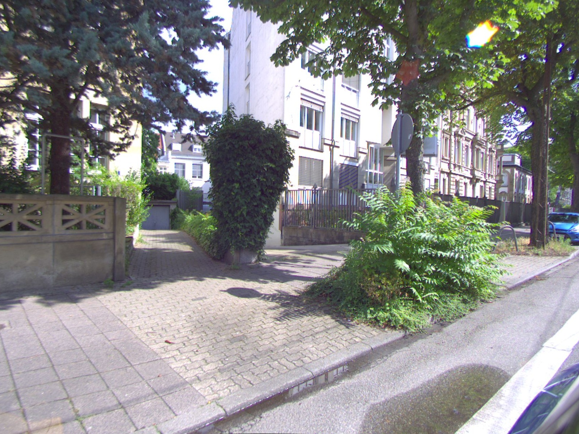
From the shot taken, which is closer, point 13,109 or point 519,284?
point 13,109

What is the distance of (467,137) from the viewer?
3875 centimetres

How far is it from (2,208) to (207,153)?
3.81m

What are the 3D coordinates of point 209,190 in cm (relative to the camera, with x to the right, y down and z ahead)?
(-186, -58, 819)

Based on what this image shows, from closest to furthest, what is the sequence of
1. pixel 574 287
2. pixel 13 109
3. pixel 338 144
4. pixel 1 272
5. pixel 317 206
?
pixel 1 272 < pixel 13 109 < pixel 574 287 < pixel 317 206 < pixel 338 144

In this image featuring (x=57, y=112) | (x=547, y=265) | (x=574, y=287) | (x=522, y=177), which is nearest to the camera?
(x=57, y=112)

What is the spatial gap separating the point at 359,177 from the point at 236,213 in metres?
16.7

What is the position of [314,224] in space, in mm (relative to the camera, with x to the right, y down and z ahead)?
(1131, 311, 16600)

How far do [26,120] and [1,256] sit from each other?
3959 mm

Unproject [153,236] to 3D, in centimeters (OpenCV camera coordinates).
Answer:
(-516, 72, 1326)

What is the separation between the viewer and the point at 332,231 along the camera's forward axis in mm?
15756

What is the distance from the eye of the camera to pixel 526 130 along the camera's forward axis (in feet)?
83.1

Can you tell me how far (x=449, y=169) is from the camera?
115 ft

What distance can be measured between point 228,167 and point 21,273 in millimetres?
4051

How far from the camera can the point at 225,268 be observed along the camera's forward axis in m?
7.50

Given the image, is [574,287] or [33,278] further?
[574,287]

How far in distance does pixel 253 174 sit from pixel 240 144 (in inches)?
26.5

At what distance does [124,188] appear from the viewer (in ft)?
32.9

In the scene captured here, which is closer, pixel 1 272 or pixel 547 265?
pixel 1 272

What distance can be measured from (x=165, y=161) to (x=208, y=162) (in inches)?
1909

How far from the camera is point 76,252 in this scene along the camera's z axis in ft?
18.1

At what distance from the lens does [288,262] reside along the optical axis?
8531mm

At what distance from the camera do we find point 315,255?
9.78 m
